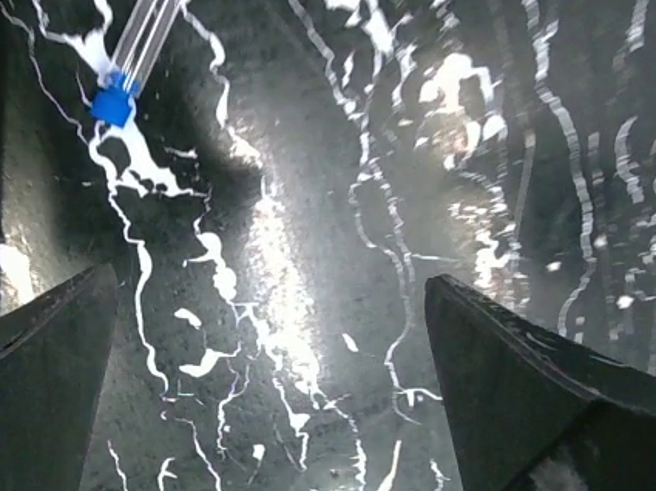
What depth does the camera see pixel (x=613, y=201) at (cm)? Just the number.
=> 28.7
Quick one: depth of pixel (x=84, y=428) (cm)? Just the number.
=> 12.6
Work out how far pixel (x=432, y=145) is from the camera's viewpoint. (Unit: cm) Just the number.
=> 24.7
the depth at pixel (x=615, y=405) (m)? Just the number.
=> 0.076
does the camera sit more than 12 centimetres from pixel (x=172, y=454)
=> yes
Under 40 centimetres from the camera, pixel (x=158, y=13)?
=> yes
